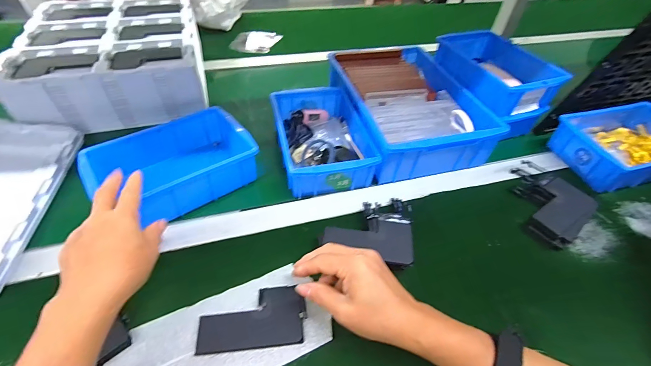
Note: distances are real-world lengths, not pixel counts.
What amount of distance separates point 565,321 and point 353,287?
26.9 centimetres

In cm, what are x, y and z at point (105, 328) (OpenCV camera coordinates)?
(-17.6, 11.7, 25.5)

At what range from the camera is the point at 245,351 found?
32.3 centimetres

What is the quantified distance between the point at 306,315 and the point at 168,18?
63.5cm

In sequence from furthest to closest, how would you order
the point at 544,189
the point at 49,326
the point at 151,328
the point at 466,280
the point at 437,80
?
the point at 437,80, the point at 544,189, the point at 466,280, the point at 151,328, the point at 49,326

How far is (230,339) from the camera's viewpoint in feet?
1.078

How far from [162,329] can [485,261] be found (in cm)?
39.0

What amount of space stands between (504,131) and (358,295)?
353mm

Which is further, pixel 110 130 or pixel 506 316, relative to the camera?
pixel 110 130

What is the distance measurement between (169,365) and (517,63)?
2.359 ft

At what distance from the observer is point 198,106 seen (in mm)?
567

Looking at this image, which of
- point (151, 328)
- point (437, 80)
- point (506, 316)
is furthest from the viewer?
point (437, 80)

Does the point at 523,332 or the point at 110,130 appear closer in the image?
the point at 523,332

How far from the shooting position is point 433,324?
288mm

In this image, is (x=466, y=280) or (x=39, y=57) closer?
(x=466, y=280)

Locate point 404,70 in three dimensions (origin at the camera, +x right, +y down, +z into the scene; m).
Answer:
(0.162, -0.230, 0.651)

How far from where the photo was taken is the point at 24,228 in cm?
38.7

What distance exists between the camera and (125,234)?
290mm

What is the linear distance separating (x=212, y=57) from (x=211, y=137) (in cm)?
33.9

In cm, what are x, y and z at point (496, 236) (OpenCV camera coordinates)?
(23.7, 7.4, 44.1)

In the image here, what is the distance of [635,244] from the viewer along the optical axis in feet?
1.496

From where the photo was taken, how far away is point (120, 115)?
0.536 m

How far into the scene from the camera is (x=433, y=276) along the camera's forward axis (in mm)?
423
